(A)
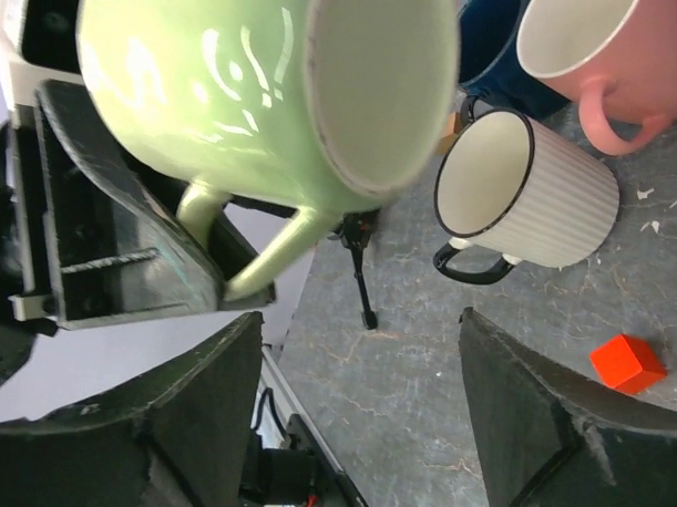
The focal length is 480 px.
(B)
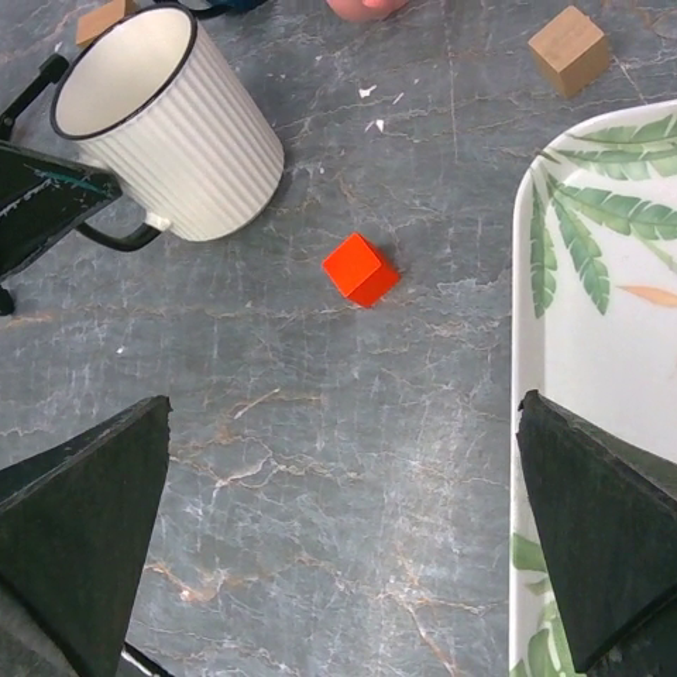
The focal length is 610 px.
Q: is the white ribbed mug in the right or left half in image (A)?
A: Right.
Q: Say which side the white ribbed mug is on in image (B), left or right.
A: Left.
